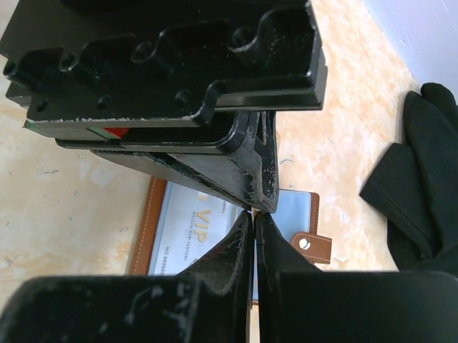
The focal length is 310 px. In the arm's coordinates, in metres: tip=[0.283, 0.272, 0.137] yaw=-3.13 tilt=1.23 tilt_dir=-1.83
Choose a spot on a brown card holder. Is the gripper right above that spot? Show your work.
Brown card holder: pixel (312, 244)
Going straight down, the gripper lands at: (168, 231)
Offset right in the picture ≈ 0.107 m
Offset up in the picture ≈ -0.008 m
Picture right, in the arm's axes = (cos(yaw), sin(yaw)) = (cos(-3.13), sin(-3.13)) = (-1.000, -0.012)
Picture up, in the arm's axes = (-sin(yaw), cos(yaw)) = (0.012, -1.000)
Move = offset right × picture right + offset up × picture up = 0.107 × (-1.000, -0.012) + (-0.008) × (0.012, -1.000) = (-0.107, 0.007) m
Goal = tip + move = (0.283, 0.272) + (-0.107, 0.007) = (0.176, 0.279) m
Distance to move = √((-0.107)² + 0.007²) = 0.107 m
Lined up (within 0.02 m)? 0.107 ≥ 0.02, so no
